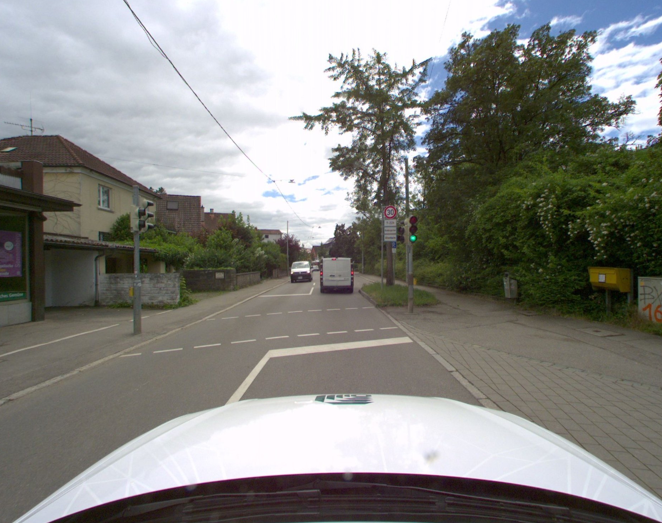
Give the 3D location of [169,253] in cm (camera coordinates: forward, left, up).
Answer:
(1844, 853, 42)

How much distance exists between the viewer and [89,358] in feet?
20.0

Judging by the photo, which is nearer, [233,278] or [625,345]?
[625,345]

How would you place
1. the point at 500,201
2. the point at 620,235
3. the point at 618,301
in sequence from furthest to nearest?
the point at 500,201 → the point at 618,301 → the point at 620,235

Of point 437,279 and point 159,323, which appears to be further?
point 437,279

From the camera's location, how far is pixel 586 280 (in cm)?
934

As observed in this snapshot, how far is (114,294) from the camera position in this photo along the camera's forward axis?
13.6m

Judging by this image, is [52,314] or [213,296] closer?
[52,314]

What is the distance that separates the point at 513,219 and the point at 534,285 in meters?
2.23

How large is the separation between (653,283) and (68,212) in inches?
580

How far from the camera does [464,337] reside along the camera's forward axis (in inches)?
287

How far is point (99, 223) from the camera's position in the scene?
21.9 m

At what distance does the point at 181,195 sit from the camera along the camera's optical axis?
4226 cm

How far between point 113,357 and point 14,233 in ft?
20.2

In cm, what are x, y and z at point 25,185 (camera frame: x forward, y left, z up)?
(986, 853, 209)

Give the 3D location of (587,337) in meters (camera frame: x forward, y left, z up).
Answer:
(7.17, -5.44, -1.58)

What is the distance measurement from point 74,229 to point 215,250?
7.85 meters

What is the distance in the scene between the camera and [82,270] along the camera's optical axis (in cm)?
1342

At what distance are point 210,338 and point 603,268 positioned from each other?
9.65 m

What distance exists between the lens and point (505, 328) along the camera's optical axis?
834 cm

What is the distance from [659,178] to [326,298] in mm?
12071

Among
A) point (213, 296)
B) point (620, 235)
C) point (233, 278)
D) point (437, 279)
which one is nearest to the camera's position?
point (620, 235)

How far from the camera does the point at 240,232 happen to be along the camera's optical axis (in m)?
28.3
